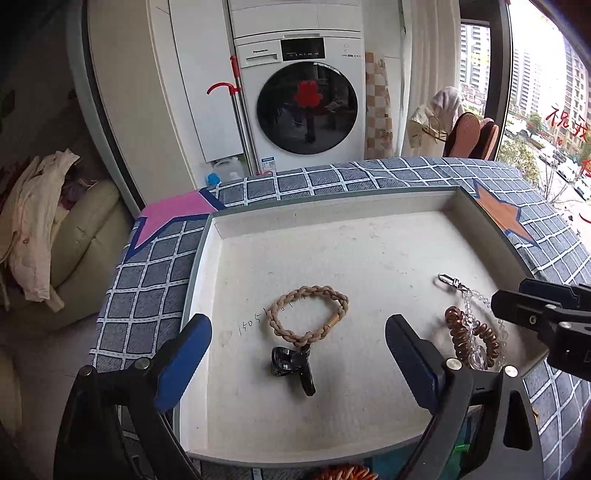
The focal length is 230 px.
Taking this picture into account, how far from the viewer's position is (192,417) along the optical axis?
10.4 cm

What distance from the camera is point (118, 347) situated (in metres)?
0.158

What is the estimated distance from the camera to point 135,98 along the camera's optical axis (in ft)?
1.649

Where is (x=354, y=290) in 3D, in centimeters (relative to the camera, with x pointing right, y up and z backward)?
(4.6, -3.1, -17.9)

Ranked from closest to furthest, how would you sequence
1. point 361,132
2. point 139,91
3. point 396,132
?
point 139,91 → point 361,132 → point 396,132

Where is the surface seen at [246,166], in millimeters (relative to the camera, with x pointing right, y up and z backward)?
(-268, 448, -1111)

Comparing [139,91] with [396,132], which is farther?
[396,132]

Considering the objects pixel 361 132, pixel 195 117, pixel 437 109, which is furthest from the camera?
pixel 361 132

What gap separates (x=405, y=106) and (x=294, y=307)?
1.451 meters

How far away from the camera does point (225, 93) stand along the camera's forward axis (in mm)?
826

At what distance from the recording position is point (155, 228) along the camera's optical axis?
277mm

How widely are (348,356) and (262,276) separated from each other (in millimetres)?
100

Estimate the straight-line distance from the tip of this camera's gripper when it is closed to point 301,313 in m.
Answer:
0.041

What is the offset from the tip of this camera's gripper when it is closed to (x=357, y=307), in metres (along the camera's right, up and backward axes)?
(0.046, -0.008, -0.038)

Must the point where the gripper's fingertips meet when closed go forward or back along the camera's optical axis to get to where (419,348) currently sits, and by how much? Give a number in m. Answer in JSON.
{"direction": "back", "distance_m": 0.052}

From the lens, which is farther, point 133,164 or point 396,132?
point 396,132

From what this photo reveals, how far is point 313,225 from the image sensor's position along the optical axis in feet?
0.771

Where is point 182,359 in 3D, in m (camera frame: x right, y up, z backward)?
(-0.047, -0.044, -0.078)

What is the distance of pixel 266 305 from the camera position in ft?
0.583

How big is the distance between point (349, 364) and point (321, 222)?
0.471 ft

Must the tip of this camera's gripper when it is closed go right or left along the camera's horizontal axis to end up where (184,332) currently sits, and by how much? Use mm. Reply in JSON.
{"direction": "left", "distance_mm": 51}

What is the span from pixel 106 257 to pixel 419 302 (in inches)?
36.83

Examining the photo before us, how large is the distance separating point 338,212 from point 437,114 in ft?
2.800

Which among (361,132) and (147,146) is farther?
(361,132)

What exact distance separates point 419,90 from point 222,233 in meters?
1.154

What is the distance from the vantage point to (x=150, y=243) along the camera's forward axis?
0.258 metres

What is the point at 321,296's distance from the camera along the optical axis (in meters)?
0.178
